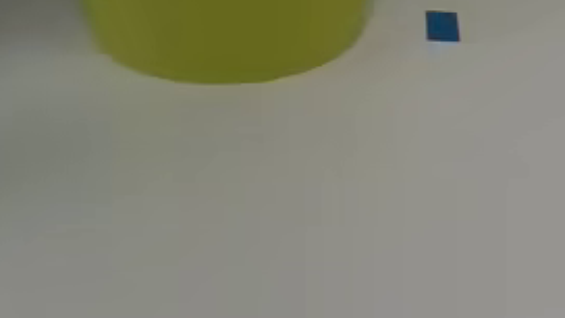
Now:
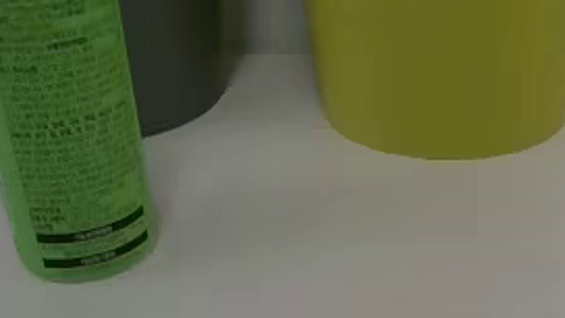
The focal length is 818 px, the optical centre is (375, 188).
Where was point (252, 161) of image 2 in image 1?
[1, 91]
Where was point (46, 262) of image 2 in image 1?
out of view
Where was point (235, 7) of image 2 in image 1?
out of view
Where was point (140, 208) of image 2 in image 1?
out of view
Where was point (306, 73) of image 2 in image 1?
out of view
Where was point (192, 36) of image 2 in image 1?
out of view
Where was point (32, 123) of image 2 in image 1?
out of view
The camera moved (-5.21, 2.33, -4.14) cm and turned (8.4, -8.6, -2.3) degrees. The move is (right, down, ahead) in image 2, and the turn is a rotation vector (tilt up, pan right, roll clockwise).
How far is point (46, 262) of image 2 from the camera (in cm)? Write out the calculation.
Same point in image 1: out of view, so can't triangulate
Depth by eye ≈ 36.1 cm
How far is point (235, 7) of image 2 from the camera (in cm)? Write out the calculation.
Same point in image 1: out of view, so can't triangulate
Depth by eye ≈ 61.5 cm
